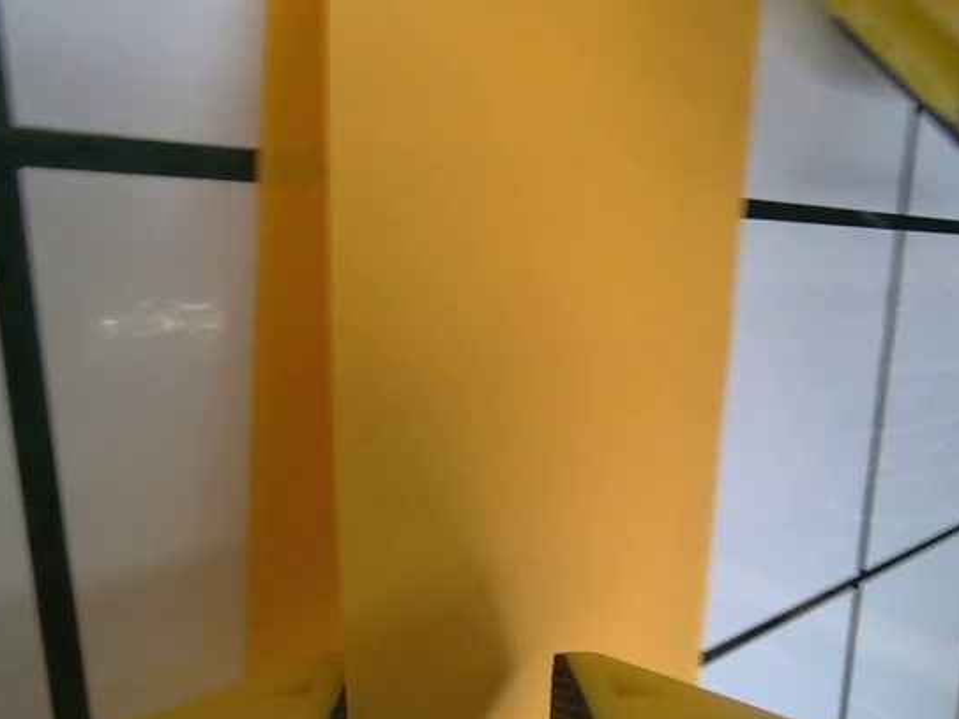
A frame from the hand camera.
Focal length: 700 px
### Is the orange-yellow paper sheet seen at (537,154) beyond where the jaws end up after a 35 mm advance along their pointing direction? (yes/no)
yes

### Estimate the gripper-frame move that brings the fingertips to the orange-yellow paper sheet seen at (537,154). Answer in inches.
0.4 in right, 2.5 in up, 1.8 in forward

